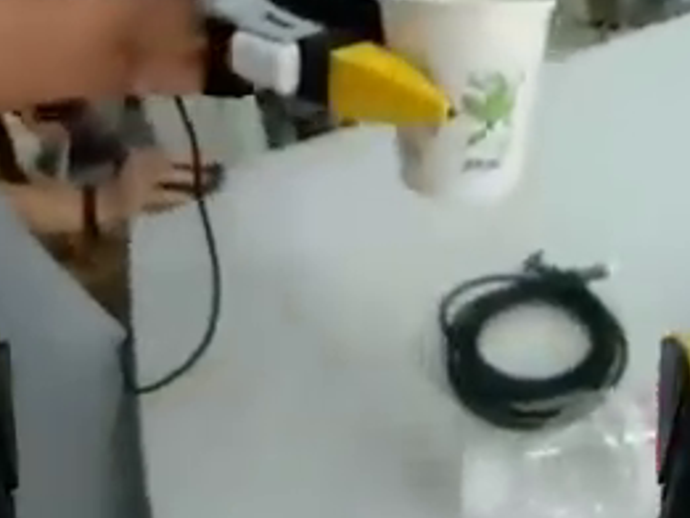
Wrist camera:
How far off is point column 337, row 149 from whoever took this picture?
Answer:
25.5 inches
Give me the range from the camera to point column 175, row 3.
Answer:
10.3 inches
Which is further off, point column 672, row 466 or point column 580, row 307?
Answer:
Point column 580, row 307
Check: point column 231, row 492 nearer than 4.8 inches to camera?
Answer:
No
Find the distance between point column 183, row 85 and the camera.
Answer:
11.7 inches
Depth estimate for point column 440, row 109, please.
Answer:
7.7 inches
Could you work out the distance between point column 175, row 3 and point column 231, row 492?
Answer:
10.0 inches
